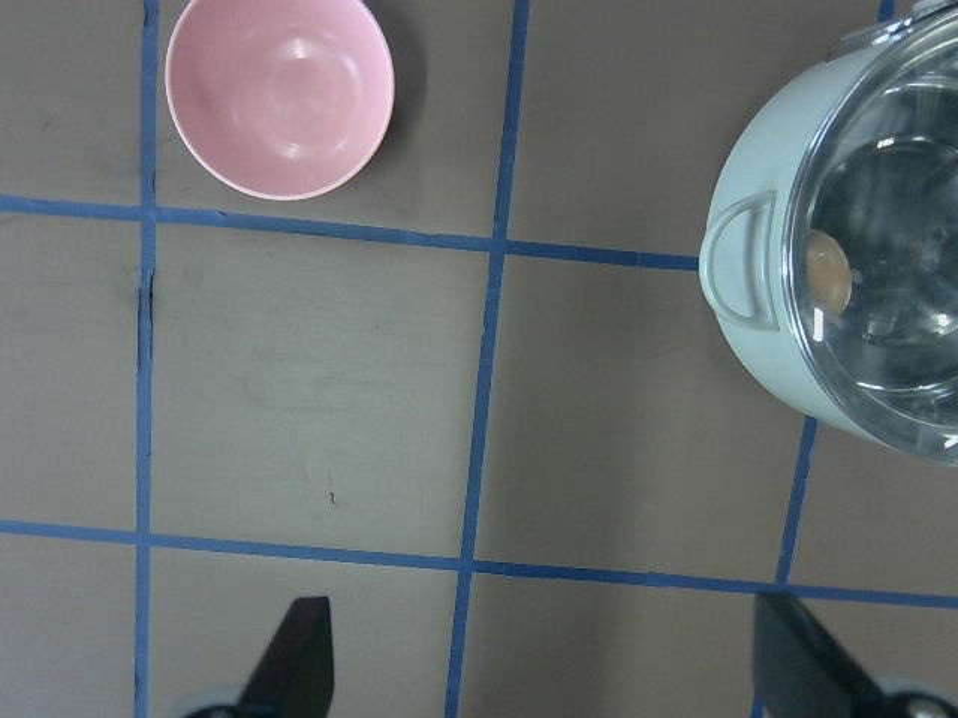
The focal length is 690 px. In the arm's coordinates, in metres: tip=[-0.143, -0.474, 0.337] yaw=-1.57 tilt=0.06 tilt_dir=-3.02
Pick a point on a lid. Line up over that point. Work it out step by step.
Lid: pixel (873, 208)
Where the gripper would land: (497, 366)
Gap right in the picture ≈ 0.240 m
Gap up in the picture ≈ 0.105 m
Picture right, in the arm's axes = (cos(yaw), sin(yaw)) = (cos(-1.57), sin(-1.57)) = (0.001, -1.000)
Picture up, in the arm's axes = (-sin(yaw), cos(yaw)) = (1.000, 0.001)
Move = gap right · picture right + gap up · picture up = 0.240 · (0.001, -1.000) + 0.105 · (1.000, 0.001) = (0.105, -0.240) m
New position = tip + move = (-0.143, -0.474) + (0.105, -0.240) = (-0.038, -0.714) m
Distance to move = √(0.105² + (-0.240)²) = 0.262 m
Lined up to begin with (within 0.02 m)? 0.262 ≥ 0.02, so no
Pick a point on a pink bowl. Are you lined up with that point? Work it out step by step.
Pink bowl: pixel (277, 83)
Where the gripper would land: (497, 366)
Gap right in the picture ≈ -0.141 m
Gap up in the picture ≈ 0.192 m
Picture right, in the arm's axes = (cos(yaw), sin(yaw)) = (cos(-1.57), sin(-1.57)) = (0.001, -1.000)
Picture up, in the arm's axes = (-sin(yaw), cos(yaw)) = (1.000, 0.001)
Move = gap right · picture right + gap up · picture up = -0.141 · (0.001, -1.000) + 0.192 · (1.000, 0.001) = (0.192, 0.141) m
New position = tip + move = (-0.143, -0.474) + (0.192, 0.141) = (0.049, -0.333) m
Distance to move = √(0.192² + 0.141²) = 0.238 m
Lined up (within 0.02 m)? 0.238 ≥ 0.02, so no
